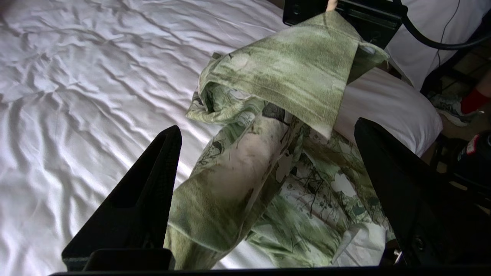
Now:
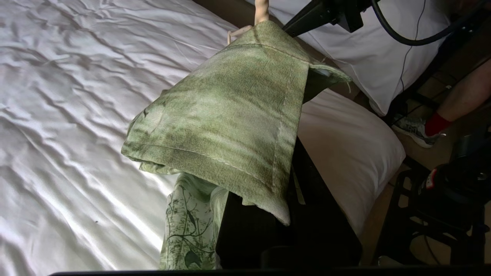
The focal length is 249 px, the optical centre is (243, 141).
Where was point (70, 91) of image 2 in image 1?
[128, 66]
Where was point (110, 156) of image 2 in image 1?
[169, 123]
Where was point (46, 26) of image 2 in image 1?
[101, 9]
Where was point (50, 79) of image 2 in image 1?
[111, 56]
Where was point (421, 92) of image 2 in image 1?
[457, 69]
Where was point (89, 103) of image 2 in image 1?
[145, 77]
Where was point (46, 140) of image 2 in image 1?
[114, 110]
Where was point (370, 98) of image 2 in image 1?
[403, 74]
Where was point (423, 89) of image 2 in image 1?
[459, 65]
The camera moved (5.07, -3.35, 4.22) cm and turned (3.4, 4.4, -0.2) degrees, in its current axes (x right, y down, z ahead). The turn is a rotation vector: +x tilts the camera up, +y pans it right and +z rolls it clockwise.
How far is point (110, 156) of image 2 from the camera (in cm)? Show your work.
Match in image 1: (169, 123)
Lens distortion: small
With the camera's turn undone = (169, 123) rotated by (-3.4, -4.4, 0.2) degrees = (148, 137)
Disparity in x = 148 − 110 = 38 px
Pixels from centre = 148 − 243 = -95 px
Depth = (focal length × move right − pixels from centre × move ahead) ÷ disparity = (249 × 5.07 − (-95) × 4.22) ÷ 38 = (1262.43 − (-400.9)) ÷ 38 = 1663.33 ÷ 38 = 43.8 cm
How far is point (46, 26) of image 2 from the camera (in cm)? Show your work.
Match in image 1: (101, 9)
Lens distortion: small
With the camera's turn undone = (101, 9) rotated by (-3.4, -4.4, 0.2) degrees = (80, 21)
Disparity in x = 80 − 46 = 34 px
Pixels from centre = 80 − 243 = -163 px
Depth = (focal length × move right − pixels from centre × move ahead) ÷ disparity = (249 × 5.07 − (-163) × 4.22) ÷ 34 = (1262.43 − (-687.86)) ÷ 34 = 1950.29 ÷ 34 = 57.4 cm
